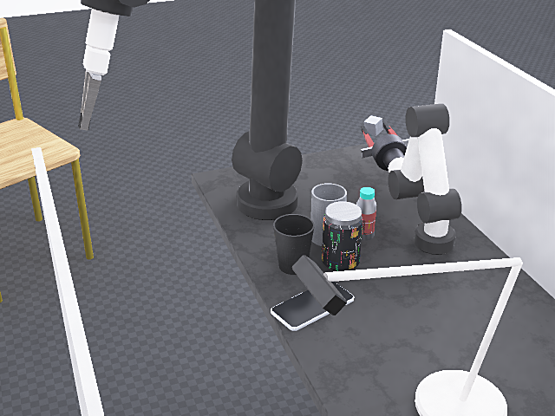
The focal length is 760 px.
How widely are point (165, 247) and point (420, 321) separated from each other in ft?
5.71

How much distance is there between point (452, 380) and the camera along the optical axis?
124.5cm

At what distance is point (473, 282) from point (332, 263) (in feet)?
0.92

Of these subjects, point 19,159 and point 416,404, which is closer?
point 416,404

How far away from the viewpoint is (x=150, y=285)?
278.2 cm

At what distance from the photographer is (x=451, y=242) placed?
1572 millimetres

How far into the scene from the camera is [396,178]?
5.324 feet

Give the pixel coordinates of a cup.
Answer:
(292, 243)

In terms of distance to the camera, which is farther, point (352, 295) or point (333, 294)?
point (352, 295)

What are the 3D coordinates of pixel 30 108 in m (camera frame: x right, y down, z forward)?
(-1.333, -0.536, 4.102)

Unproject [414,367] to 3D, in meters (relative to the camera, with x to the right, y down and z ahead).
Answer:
(0.235, 0.273, 1.296)

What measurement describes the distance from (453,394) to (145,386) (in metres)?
1.35

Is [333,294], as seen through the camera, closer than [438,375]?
Yes

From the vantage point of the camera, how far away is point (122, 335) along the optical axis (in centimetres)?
254.8

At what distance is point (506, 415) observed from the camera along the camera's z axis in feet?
3.89

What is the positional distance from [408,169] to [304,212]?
260 mm

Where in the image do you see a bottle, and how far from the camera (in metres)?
(368, 212), 1.587 metres

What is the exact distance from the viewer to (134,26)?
5.28 meters

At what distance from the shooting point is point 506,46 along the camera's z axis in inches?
195.30
